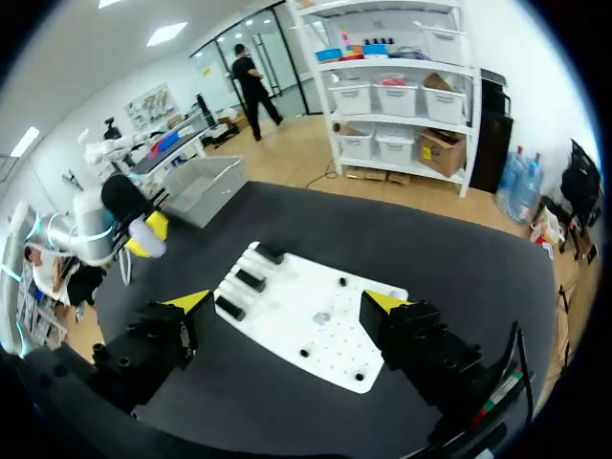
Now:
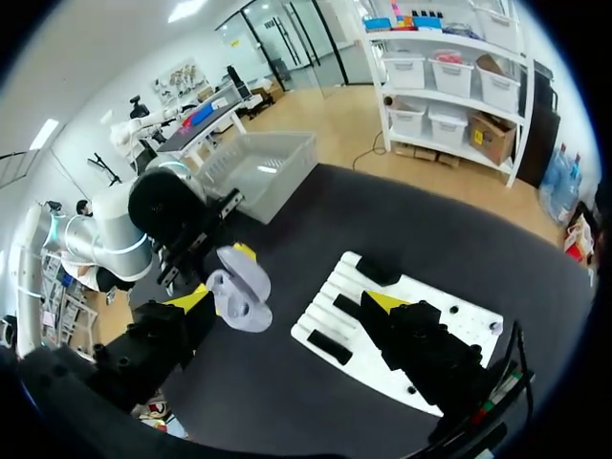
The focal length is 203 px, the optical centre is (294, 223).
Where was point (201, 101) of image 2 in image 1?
[170, 128]
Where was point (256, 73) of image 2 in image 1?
[224, 102]
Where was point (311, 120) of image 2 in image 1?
[270, 150]
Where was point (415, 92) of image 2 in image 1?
[362, 117]
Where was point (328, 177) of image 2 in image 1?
[253, 190]
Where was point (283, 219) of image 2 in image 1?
[214, 223]
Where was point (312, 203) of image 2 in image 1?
[237, 210]
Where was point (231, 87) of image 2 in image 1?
[199, 115]
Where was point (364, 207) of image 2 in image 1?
[275, 209]
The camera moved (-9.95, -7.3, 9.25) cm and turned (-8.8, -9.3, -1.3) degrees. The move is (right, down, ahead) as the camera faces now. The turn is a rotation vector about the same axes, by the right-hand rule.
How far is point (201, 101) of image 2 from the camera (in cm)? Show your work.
In image 1: (170, 128)
Lens distortion: too large to triangulate
Depth by eye ≈ 337.2 cm
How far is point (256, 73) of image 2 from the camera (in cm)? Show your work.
In image 1: (224, 102)
Lens distortion: too large to triangulate
Depth by eye ≈ 363.0 cm
